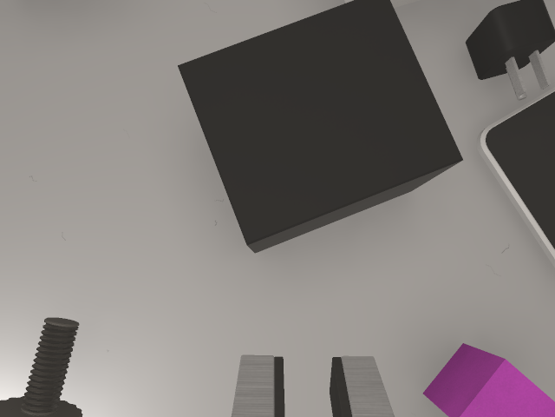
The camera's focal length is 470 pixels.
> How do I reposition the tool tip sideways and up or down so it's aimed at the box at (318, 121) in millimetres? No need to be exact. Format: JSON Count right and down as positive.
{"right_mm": 9, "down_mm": -43}
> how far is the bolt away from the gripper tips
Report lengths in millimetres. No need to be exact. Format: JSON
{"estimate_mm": 149}
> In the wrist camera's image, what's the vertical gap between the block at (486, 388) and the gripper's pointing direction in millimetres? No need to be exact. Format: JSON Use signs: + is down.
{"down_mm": 60}
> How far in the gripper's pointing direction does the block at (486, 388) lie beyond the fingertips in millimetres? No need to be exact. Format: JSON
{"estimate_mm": 54}
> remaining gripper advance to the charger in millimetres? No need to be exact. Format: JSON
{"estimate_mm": 143}
